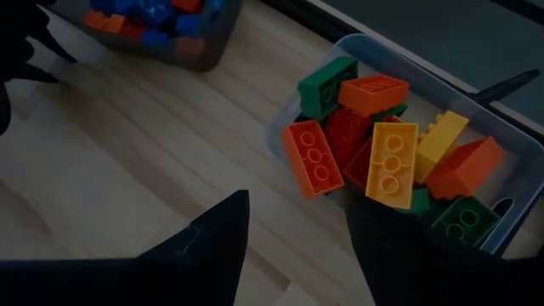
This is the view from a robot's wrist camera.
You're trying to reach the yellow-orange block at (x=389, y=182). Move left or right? right
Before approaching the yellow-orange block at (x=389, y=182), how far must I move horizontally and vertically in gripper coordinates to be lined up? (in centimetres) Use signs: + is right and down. 7.6, 3.7
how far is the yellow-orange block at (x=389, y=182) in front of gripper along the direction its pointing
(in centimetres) 9.3
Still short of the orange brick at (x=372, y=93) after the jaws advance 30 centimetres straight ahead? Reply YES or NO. NO
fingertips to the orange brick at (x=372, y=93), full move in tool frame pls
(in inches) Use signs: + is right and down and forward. 2.6, -1.0, 4.9
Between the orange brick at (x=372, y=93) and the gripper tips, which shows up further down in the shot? the gripper tips
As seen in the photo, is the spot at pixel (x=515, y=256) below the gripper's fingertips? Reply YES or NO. YES
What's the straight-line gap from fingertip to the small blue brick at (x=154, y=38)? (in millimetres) 302
